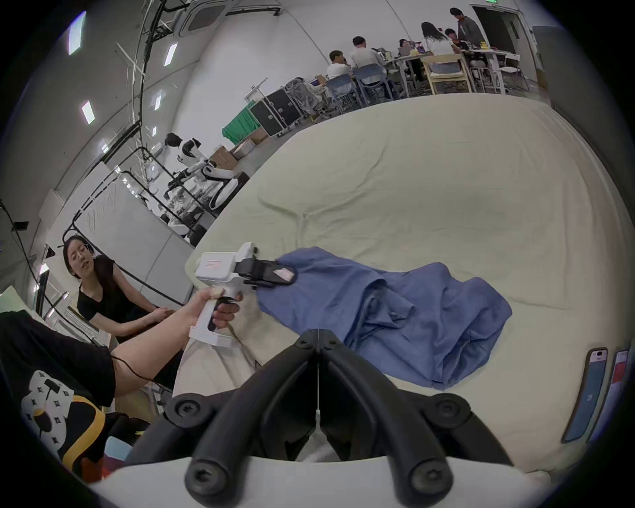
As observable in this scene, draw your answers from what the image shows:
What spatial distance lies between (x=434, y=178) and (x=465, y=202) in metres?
0.112

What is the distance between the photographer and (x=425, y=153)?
1.457 feet

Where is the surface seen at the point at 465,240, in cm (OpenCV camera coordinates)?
(26.4, -2.5, 26.8)

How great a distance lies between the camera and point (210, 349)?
1.189 feet

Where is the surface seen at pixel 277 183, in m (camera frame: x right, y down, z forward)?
(-0.192, -0.343, 0.862)

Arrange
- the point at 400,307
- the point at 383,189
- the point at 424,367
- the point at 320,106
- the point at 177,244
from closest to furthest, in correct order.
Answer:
1. the point at 424,367
2. the point at 400,307
3. the point at 383,189
4. the point at 177,244
5. the point at 320,106

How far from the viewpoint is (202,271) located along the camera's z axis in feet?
1.180

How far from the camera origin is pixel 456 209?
308mm

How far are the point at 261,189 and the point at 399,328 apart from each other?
94.8cm

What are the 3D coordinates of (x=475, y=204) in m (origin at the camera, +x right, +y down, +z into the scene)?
(0.322, -0.102, 0.285)

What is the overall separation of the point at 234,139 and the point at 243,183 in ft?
23.649

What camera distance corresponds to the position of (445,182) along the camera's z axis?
35.3 cm

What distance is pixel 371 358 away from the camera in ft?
0.797

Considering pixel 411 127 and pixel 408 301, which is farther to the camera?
pixel 411 127

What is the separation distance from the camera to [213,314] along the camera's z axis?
33.4cm

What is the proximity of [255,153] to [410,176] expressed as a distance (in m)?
6.218

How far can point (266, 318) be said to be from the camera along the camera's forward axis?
0.408 meters

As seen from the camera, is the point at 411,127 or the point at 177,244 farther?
the point at 177,244

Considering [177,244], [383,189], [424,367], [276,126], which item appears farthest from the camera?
[276,126]

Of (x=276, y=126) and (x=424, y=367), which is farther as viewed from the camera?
(x=276, y=126)

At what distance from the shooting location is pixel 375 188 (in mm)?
468

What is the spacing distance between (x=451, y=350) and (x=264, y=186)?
3.379 feet

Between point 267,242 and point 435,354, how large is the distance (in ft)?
1.743
